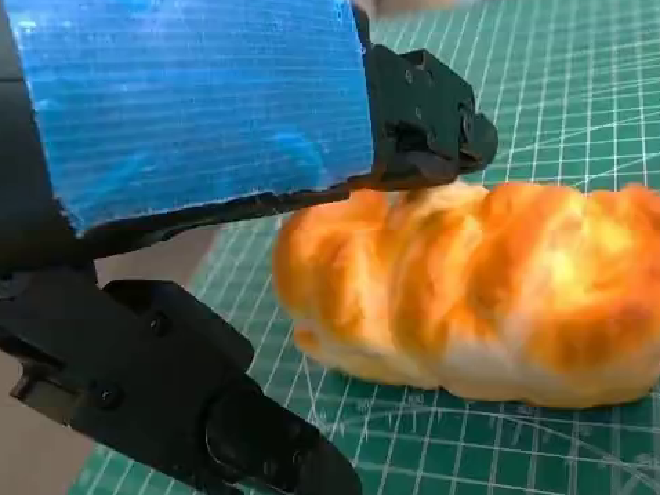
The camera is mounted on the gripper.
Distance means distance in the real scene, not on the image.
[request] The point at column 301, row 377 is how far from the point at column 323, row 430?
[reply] 2.2 centimetres
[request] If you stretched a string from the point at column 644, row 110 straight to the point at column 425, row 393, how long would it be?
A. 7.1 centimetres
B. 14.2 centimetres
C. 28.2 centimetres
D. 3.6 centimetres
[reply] B
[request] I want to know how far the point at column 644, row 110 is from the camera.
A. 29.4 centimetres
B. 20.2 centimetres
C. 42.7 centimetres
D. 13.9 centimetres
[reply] B
